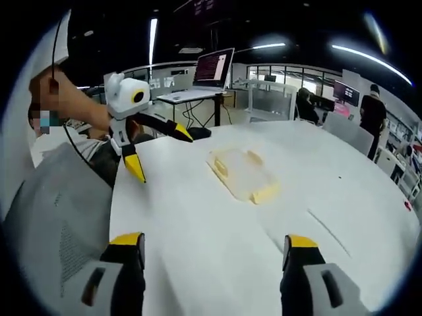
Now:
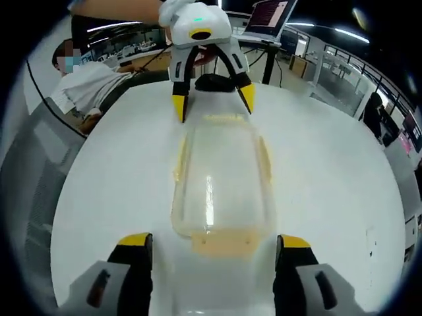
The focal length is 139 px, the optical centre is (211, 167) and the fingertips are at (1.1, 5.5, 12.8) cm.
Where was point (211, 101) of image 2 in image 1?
[205, 143]
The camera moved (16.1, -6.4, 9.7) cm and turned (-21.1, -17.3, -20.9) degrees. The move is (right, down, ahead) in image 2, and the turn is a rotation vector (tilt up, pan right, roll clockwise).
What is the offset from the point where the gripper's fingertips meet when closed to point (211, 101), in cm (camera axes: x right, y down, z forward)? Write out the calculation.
Same point in image 1: (205, 143)
Lens distortion: small
Without the rotation = (205, 143) rotated by (21.1, 17.3, 20.9) degrees = (271, 90)
Disparity in x = 271 − 211 = 60 px
Pixels from centre = 271 − 211 = 60 px
Depth = (focal length × move right − pixels from centre × move ahead) ÷ disparity = (139 × 16.1 − 60 × 9.7) ÷ 60 = (2237.9 − 582) ÷ 60 = 1655.9 ÷ 60 = 27.6 cm
Right of the camera ≈ 0.0 cm
Down from the camera ≈ -14.5 cm
From the fingertips = (right, down, depth) − fingertips = (0.0, -14.5, 27.6) − (1.1, 5.5, 12.8) = (-1.1, -20.0, 14.8) cm
Is that point where the fingertips would close? no
